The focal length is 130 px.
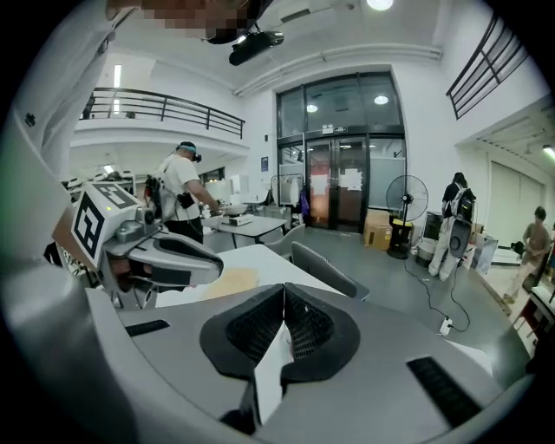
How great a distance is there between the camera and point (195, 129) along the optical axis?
2.82 metres

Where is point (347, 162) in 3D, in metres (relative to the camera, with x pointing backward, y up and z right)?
(-2.890, 1.413, 1.605)

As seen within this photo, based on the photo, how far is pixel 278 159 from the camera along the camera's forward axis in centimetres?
396.1

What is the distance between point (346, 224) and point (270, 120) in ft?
12.40

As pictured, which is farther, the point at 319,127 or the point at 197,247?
the point at 319,127

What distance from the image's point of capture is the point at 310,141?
3269 millimetres

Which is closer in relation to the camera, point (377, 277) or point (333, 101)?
point (377, 277)

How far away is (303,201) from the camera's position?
3.65 meters

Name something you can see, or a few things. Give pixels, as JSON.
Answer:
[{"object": "standing fan", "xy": [404, 199]}]

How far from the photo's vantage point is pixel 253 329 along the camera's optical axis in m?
0.07

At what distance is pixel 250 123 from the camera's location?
154.25 inches

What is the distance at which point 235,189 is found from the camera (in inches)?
184.93

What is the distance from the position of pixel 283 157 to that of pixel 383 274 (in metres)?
3.91

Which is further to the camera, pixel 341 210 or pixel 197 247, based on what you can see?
pixel 341 210

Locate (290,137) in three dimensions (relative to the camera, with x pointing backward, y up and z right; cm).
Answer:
(-352.2, 245.1, 24.2)

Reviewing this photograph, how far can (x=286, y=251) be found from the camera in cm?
118.4

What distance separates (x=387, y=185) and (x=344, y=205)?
1129 millimetres

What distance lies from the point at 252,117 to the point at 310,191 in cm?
324.4
